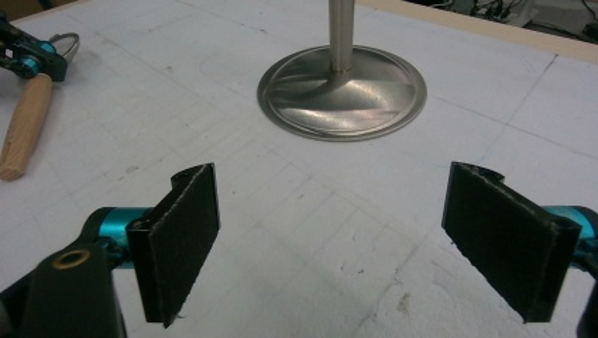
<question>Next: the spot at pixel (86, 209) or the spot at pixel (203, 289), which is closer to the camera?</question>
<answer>The spot at pixel (203, 289).</answer>
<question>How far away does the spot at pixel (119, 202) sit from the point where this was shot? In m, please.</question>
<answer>0.203 meters.</answer>
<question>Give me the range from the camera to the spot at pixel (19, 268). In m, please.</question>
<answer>0.175 meters.</answer>
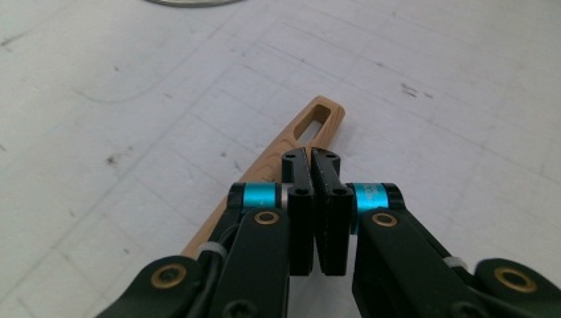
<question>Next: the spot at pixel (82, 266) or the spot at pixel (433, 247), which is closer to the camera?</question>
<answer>The spot at pixel (433, 247).</answer>
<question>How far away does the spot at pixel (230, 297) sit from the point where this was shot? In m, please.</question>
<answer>0.046 meters.</answer>
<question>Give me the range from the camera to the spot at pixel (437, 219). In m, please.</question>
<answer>0.114 meters.</answer>
